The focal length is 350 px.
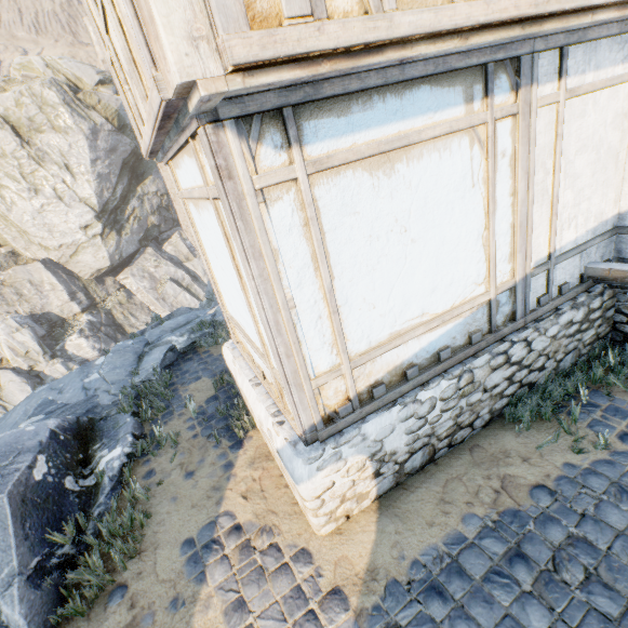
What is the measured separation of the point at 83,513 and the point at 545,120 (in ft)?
22.5

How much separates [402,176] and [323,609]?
3860 millimetres

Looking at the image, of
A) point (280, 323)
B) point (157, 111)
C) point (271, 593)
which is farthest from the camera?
point (271, 593)

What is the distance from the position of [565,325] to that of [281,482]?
13.7 feet

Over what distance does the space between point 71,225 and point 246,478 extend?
98.7 feet

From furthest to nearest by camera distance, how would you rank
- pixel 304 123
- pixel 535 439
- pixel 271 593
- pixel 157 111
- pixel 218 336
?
pixel 218 336 > pixel 535 439 > pixel 271 593 > pixel 304 123 > pixel 157 111

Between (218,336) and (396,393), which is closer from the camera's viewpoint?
(396,393)

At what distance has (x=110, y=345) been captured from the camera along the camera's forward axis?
1027 inches

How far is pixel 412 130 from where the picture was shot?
2940 mm

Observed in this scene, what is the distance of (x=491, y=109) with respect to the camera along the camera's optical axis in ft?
10.5

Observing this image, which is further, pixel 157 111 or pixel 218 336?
pixel 218 336

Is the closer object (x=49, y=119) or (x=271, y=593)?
(x=271, y=593)

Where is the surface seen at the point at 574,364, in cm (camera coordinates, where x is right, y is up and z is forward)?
(368, -72, 492)

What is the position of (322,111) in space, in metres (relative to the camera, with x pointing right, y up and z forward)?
(0.06, 1.48, 2.56)

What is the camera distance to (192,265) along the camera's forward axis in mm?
32754

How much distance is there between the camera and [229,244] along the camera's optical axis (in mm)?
3018

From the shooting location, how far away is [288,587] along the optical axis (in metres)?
3.24

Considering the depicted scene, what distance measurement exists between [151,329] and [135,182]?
26.9 m

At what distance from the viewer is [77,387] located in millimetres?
7409

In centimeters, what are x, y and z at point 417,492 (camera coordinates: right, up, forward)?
(114, -197, 380)

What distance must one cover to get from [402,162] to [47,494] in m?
5.53

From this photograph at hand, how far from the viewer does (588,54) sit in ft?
11.8

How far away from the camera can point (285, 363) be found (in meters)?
3.03
